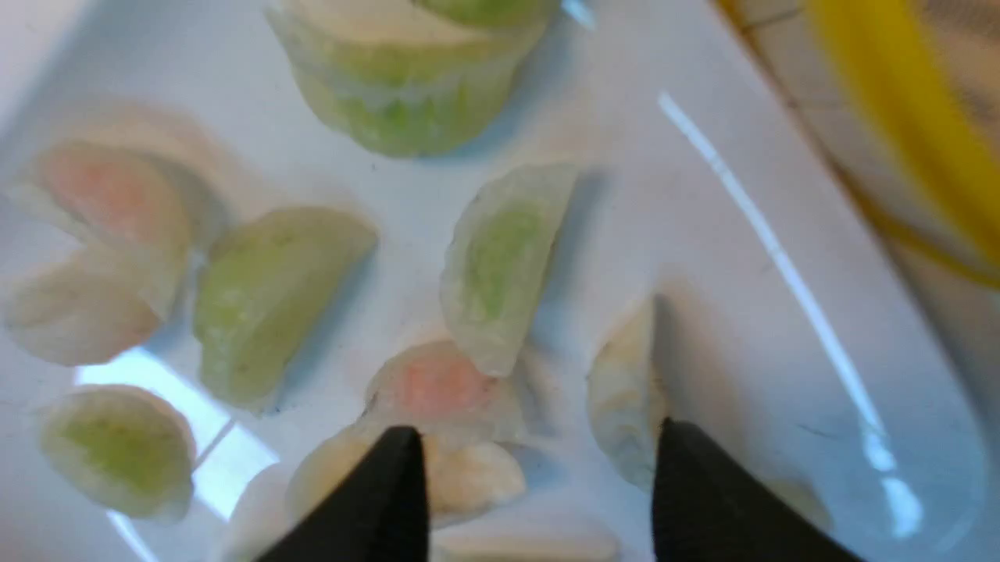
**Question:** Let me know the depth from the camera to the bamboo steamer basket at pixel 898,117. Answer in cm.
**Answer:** Looks like 10.7 cm.

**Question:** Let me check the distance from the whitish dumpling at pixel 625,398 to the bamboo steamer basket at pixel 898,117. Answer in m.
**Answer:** It comes to 0.095 m.

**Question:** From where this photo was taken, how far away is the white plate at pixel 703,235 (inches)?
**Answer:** Its depth is about 6.8 in.

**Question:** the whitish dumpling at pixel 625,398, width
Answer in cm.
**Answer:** Roughly 1.9 cm.

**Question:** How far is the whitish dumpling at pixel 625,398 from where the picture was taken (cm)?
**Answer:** About 18.0 cm from the camera.

